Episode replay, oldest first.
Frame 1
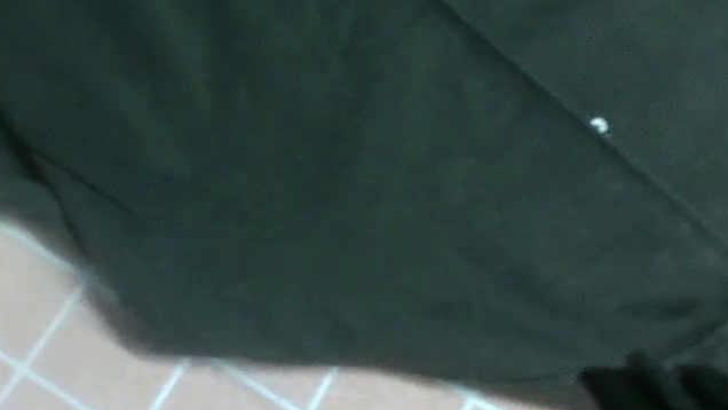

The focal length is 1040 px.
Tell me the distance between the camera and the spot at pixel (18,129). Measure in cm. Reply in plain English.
The estimated depth of the spot at pixel (18,129) from the camera is 39.3cm.

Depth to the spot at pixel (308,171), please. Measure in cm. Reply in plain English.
From the viewpoint of this photo, the spot at pixel (308,171) is 40.9cm away.

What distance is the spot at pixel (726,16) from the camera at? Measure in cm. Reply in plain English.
Measured from the camera, the spot at pixel (726,16) is 46.6cm away.

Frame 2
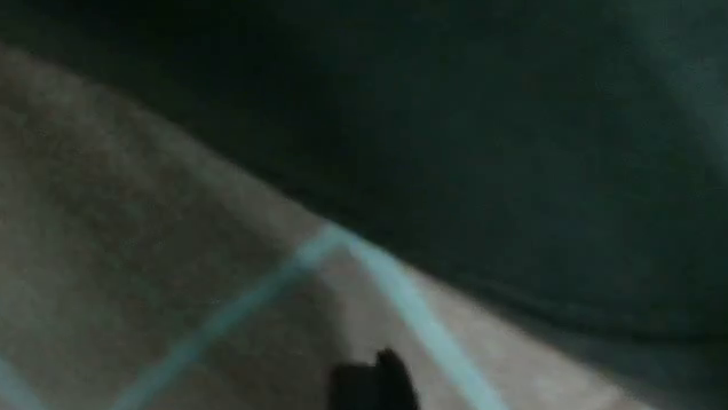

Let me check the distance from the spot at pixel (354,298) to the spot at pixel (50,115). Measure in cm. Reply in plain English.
Taking depth into account, the spot at pixel (354,298) and the spot at pixel (50,115) are 4.2cm apart.

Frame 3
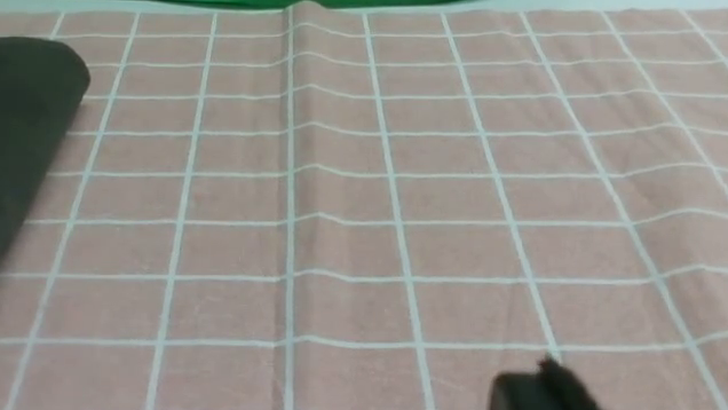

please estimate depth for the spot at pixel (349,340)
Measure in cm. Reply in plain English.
Seen from the camera, the spot at pixel (349,340) lies at a depth of 38.4cm.

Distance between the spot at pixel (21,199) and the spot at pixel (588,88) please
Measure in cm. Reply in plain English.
The distance of the spot at pixel (21,199) from the spot at pixel (588,88) is about 30.3cm.

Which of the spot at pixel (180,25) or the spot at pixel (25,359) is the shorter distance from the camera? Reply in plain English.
In the depth comparison of the spot at pixel (180,25) and the spot at pixel (25,359), the closer one is the spot at pixel (25,359).

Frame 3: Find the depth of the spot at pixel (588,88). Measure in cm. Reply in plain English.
The distance from the camera to the spot at pixel (588,88) is 56.8cm.

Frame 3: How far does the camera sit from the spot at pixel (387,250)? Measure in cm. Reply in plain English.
From where the picture was taken, the spot at pixel (387,250) is about 43.3cm away.

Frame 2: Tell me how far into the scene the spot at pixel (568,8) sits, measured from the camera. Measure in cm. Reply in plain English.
The spot at pixel (568,8) sits 11.8cm from the camera.

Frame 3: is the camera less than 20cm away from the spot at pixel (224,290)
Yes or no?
No

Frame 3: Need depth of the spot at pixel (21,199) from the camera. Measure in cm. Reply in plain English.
The distance from the camera to the spot at pixel (21,199) is 44.4cm.

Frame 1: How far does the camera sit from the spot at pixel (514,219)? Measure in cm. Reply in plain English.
Looking through the camera, the spot at pixel (514,219) is about 41.6cm away.

